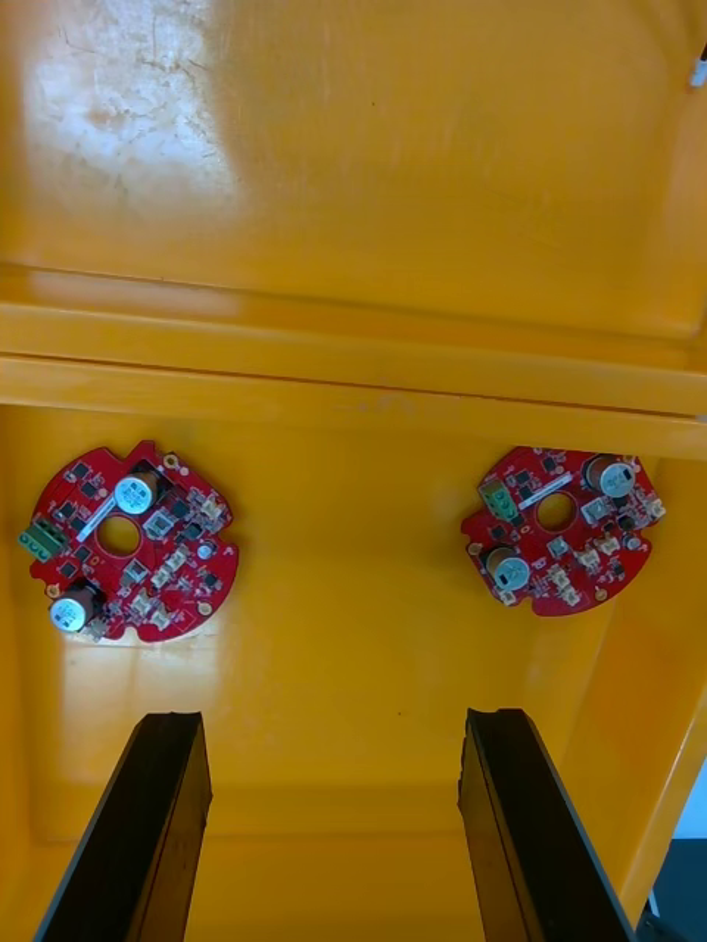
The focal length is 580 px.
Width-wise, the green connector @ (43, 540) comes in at 1.6 centimetres.
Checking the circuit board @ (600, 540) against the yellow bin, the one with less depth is the yellow bin.
